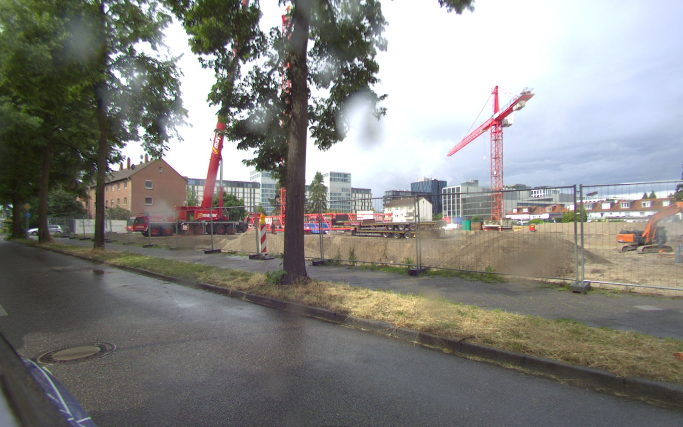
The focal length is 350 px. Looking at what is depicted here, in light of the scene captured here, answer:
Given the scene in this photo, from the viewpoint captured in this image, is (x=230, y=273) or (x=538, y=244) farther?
(x=538, y=244)

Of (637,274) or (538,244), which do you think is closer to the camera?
(637,274)

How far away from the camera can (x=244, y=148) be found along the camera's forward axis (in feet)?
29.8

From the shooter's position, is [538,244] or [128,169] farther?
[128,169]

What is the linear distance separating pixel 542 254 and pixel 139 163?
72698mm

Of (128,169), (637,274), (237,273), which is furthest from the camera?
(128,169)

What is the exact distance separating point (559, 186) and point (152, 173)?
66.3m

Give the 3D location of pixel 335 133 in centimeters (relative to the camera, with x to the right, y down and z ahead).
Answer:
(-2, -184, 859)

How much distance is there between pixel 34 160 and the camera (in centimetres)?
2760

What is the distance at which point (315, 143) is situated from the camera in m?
9.79

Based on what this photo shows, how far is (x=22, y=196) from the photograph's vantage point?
1294 inches

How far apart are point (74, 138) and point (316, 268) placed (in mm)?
26109

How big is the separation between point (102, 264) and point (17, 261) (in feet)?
14.2

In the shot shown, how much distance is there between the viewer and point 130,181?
196 feet

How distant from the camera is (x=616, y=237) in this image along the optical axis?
211 ft

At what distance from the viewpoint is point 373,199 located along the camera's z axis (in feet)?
32.6

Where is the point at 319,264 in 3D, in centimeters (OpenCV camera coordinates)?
(-52, 157, 1104)

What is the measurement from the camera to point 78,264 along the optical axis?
13426 millimetres

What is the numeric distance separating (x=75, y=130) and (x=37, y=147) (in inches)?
262

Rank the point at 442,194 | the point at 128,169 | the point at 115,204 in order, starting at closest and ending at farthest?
the point at 442,194 < the point at 115,204 < the point at 128,169

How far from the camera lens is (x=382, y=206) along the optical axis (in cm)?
957

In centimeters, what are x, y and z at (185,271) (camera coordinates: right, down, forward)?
(-430, 163, 1014)

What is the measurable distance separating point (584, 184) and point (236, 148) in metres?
7.47
